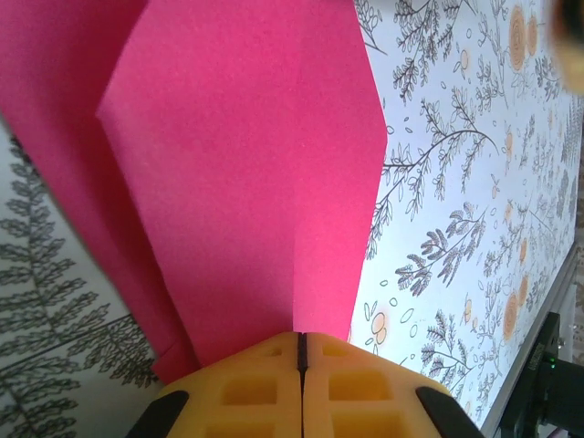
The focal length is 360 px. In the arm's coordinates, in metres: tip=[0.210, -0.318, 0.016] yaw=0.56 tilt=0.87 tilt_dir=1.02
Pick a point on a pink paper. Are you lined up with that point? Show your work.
Pink paper: at (59, 46)
Where the gripper would land if lowered straight down: (288, 344)
Error right in the picture: about -0.050 m
Error up in the picture: about 0.065 m
Picture right, in the arm's axes = (cos(yaw), sin(yaw)) = (cos(0.56), sin(0.56)) = (0.847, 0.531)
Picture up, in the arm's axes = (-sin(yaw), cos(yaw)) = (-0.531, 0.847)
Move = error right * picture right + error up * picture up = -0.050 * (0.847, 0.531) + 0.065 * (-0.531, 0.847) = (-0.077, 0.029) m
New position = tip + move = (0.210, -0.318) + (-0.077, 0.029) = (0.133, -0.289) m
Distance to move = sqrt((-0.077)^2 + 0.029^2) = 0.082 m
Lined up (within 0.02 m)? 0.082 >= 0.02, so no
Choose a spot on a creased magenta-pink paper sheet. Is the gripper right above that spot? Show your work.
Creased magenta-pink paper sheet: at (242, 118)
Where the gripper would land if lowered straight down: (288, 344)
Error right in the picture: about -0.015 m
Error up in the picture: about 0.059 m
Picture right, in the arm's axes = (cos(yaw), sin(yaw)) = (cos(0.56), sin(0.56)) = (0.847, 0.531)
Picture up, in the arm's axes = (-sin(yaw), cos(yaw)) = (-0.531, 0.847)
Move = error right * picture right + error up * picture up = -0.015 * (0.847, 0.531) + 0.059 * (-0.531, 0.847) = (-0.044, 0.042) m
New position = tip + move = (0.210, -0.318) + (-0.044, 0.042) = (0.166, -0.276) m
Distance to move = sqrt((-0.044)^2 + 0.042^2) = 0.061 m
Lined up (within 0.02 m)? 0.061 >= 0.02, so no
